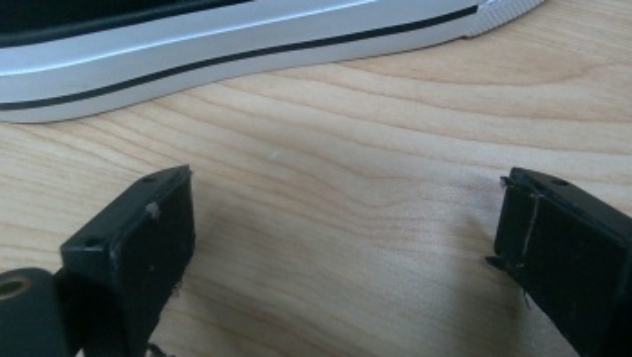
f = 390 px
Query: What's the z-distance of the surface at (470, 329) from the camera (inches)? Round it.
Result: That's 4 inches.
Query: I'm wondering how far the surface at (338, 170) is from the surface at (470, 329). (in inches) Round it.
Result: About 2 inches, straight-line.
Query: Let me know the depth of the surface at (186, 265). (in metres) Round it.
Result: Roughly 0.10 metres from the viewpoint.
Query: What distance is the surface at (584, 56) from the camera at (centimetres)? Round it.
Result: Somewhere near 13 centimetres.
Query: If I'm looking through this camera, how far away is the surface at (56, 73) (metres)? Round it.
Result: Somewhere near 0.10 metres.
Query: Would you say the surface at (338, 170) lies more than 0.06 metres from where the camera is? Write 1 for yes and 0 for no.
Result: 1
